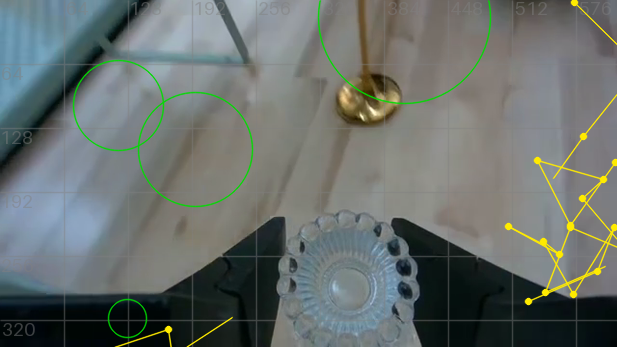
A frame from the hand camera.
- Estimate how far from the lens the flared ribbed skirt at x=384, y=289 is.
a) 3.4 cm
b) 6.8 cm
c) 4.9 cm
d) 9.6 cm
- d
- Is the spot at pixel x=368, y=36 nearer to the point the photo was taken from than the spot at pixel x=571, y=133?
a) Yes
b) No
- b
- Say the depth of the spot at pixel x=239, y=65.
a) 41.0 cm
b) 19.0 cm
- a
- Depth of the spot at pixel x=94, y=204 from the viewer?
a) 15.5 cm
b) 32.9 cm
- b
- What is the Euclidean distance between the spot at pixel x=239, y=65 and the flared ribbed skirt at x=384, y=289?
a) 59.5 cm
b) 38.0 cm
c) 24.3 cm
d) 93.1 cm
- b
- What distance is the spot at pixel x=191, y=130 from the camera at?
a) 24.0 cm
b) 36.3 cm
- b
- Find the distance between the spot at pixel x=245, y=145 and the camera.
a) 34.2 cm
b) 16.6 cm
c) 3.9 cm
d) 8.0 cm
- a
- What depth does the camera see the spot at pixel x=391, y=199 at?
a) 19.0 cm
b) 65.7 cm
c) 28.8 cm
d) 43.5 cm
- c
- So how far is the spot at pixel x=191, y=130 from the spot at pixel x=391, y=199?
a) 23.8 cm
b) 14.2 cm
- a
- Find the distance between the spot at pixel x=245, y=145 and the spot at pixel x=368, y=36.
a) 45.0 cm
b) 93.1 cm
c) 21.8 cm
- c
